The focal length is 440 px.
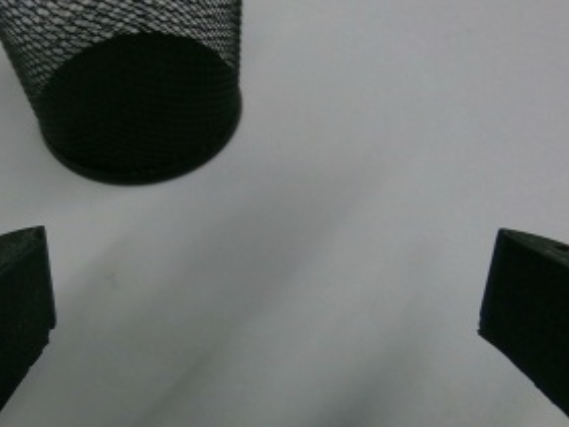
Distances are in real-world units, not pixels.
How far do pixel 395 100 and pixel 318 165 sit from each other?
0.053 m

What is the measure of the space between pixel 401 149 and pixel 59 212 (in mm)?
137

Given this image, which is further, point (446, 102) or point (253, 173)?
point (446, 102)

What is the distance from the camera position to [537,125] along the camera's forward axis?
0.203 m

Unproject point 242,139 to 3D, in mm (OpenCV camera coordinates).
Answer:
(-18, -31, 182)

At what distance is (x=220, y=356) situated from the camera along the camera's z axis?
5.36 inches

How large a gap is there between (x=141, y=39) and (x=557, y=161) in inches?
6.64

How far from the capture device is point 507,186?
18.3cm

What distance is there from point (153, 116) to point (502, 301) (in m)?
0.112

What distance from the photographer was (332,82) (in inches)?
8.07

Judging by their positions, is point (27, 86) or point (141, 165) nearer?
point (27, 86)

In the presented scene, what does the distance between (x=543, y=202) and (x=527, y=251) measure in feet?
0.362

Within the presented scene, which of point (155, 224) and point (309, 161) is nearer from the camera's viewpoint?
point (155, 224)

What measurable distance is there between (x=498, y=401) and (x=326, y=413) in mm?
52

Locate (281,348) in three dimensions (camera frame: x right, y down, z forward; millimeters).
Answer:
(-1, 42, 140)

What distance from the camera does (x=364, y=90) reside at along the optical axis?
204 millimetres

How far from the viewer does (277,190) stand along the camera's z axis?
6.73 inches

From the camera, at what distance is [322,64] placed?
0.211 m

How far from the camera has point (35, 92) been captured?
0.446 ft

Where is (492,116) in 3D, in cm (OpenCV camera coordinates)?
(8.9, -4.2, 20.3)

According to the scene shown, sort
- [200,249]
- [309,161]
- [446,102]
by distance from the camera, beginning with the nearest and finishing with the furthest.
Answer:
[200,249]
[309,161]
[446,102]

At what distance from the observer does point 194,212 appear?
16.2cm

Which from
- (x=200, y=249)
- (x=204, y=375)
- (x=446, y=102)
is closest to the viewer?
(x=204, y=375)
